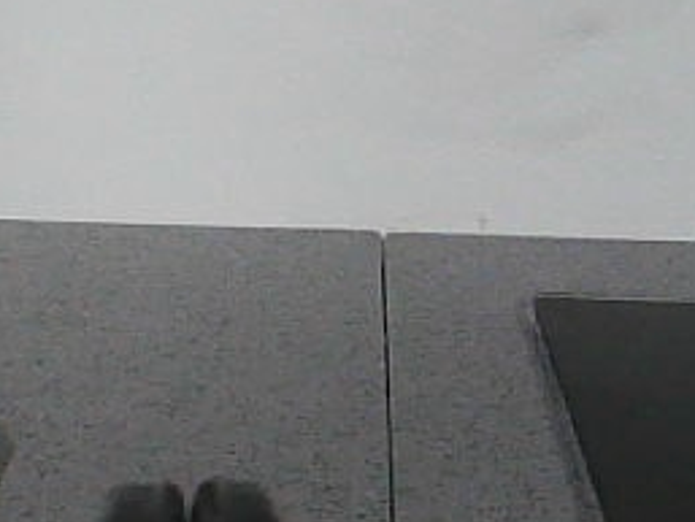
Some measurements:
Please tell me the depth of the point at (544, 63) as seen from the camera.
The point at (544, 63) sits about 64.2 cm away.
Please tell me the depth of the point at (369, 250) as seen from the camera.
The point at (369, 250) sits about 63.5 cm away.
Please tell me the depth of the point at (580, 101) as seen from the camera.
The point at (580, 101) sits about 64.7 cm away.
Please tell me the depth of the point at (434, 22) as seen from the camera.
The point at (434, 22) sits about 63.6 cm away.
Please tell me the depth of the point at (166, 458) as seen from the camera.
The point at (166, 458) sits about 42.6 cm away.
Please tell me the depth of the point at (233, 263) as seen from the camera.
The point at (233, 263) sits about 61.3 cm away.
